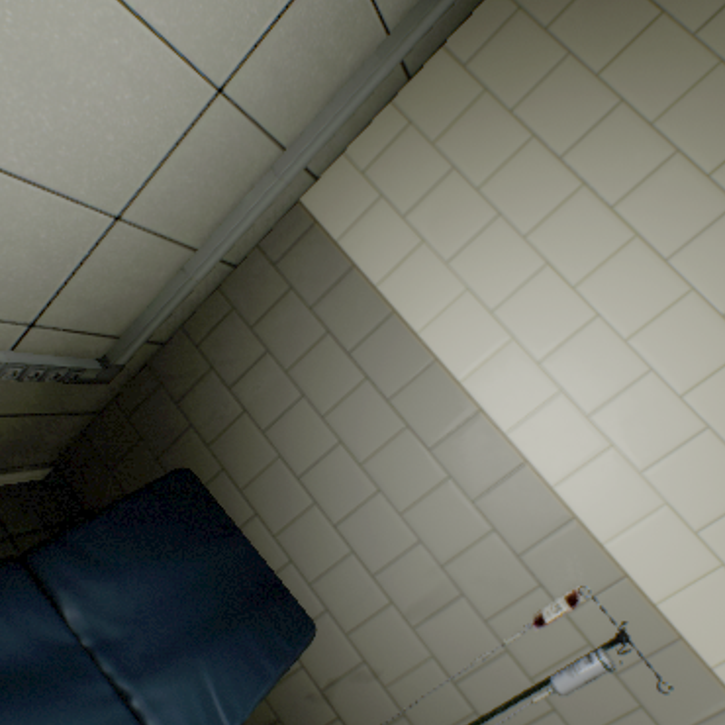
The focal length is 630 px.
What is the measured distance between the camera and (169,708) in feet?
4.91

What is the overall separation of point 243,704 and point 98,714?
451mm

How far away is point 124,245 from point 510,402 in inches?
57.9

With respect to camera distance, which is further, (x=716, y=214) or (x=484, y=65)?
(x=484, y=65)

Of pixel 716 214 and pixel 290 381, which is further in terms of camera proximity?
pixel 290 381

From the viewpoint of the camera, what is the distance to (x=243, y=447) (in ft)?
8.74

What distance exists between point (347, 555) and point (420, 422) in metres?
0.62

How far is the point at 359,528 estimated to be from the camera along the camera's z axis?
250 cm

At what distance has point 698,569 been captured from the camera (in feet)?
7.18

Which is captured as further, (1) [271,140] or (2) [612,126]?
(2) [612,126]

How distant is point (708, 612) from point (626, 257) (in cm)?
121

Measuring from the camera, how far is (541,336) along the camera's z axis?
2.37 metres

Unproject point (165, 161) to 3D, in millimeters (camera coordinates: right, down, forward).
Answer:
(-609, -602, 1922)

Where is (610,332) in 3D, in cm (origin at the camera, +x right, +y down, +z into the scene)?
(82, -8, 231)

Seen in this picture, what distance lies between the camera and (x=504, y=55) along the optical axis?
2481 millimetres

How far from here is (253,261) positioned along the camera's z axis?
107 inches

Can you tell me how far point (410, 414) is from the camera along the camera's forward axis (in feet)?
8.14

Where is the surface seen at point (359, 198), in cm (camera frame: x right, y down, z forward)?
(-3, -63, 259)

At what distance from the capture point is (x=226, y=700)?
5.33 ft

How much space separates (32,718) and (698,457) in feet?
6.93

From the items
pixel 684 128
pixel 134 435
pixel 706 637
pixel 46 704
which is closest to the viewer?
pixel 46 704

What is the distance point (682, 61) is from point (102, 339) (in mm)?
2217

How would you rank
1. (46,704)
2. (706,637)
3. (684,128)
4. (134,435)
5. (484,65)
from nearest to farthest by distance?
(46,704)
(706,637)
(684,128)
(484,65)
(134,435)
